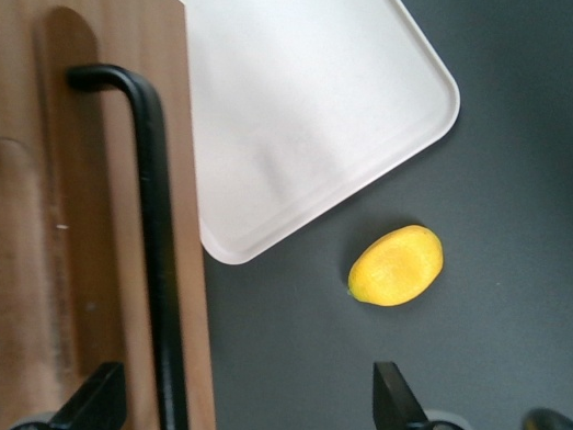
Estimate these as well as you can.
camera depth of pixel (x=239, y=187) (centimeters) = 41.2
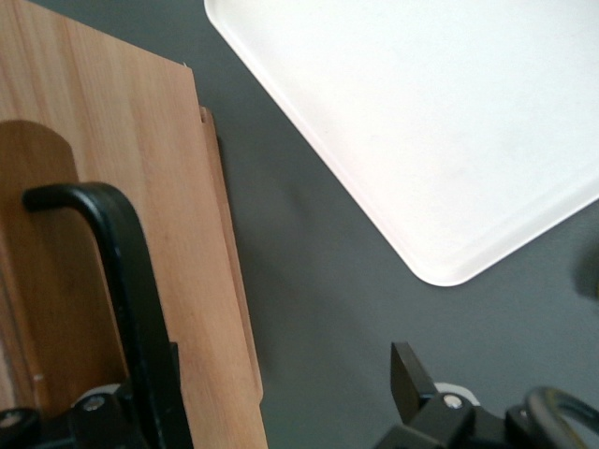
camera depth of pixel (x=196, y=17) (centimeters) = 37.6
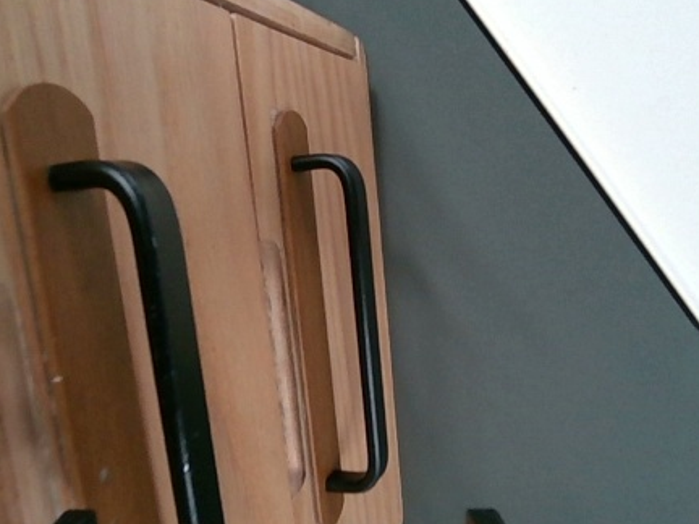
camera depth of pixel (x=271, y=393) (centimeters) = 27.2
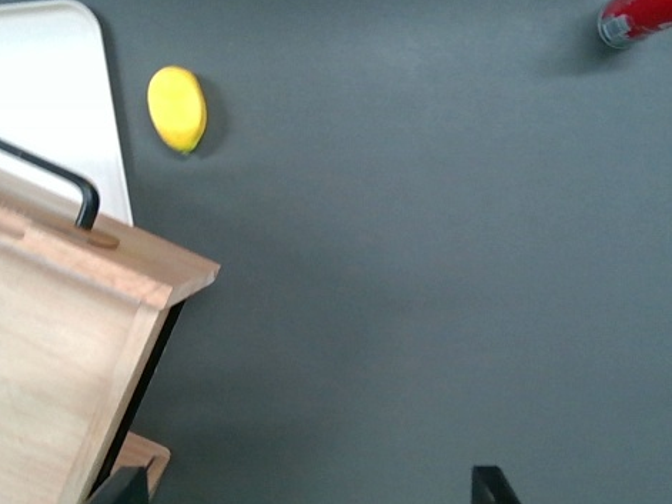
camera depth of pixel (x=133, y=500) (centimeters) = 12.8
